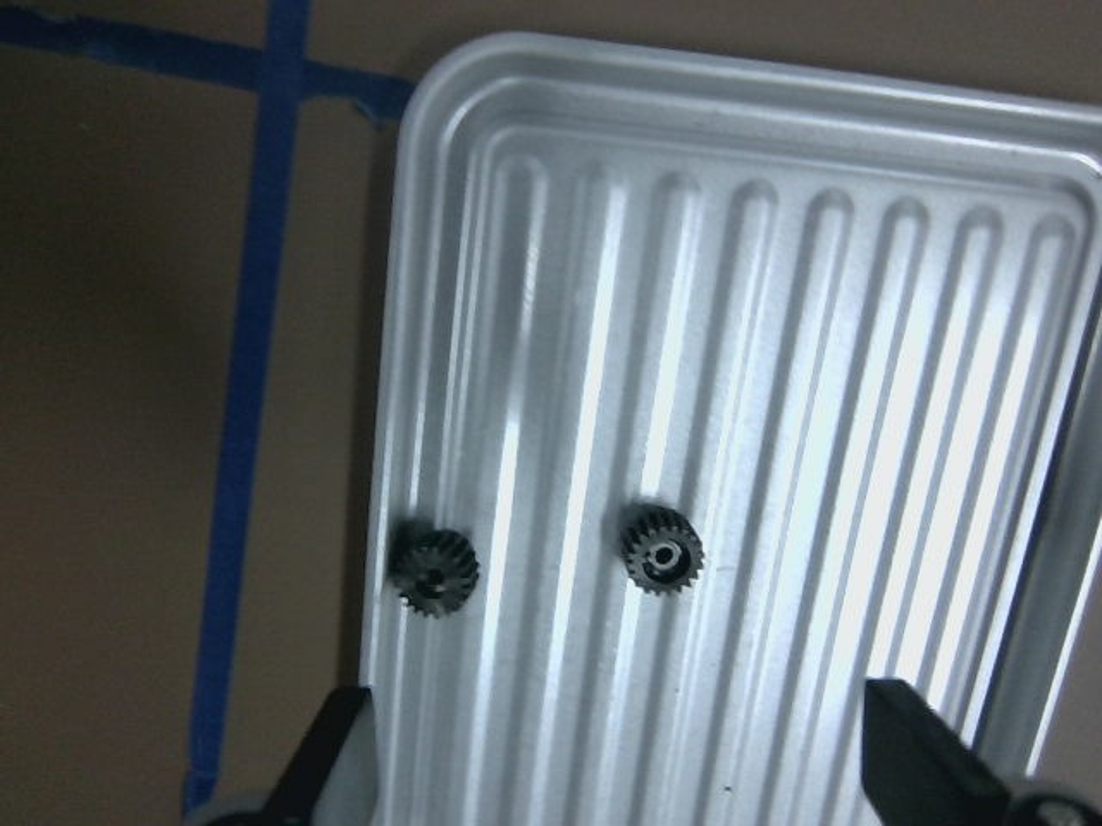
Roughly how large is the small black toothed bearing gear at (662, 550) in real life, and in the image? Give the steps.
Actual size ≈ 2.3 cm
Edges: (662, 508), (662, 592)
Size in pixels = 592 − 508 = 84 px
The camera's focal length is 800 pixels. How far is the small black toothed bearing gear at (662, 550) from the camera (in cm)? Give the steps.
Depth = focal length × actual size / size in pixels = 800 × 2.3 / 84 = 21.9 cm
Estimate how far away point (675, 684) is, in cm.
23.7
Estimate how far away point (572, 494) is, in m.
0.222
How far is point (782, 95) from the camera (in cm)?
19.9
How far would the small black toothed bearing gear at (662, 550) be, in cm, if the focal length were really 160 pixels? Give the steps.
Depth = focal length × actual size / size in pixels = 160 × 2.3 / 84 = 4.4 cm
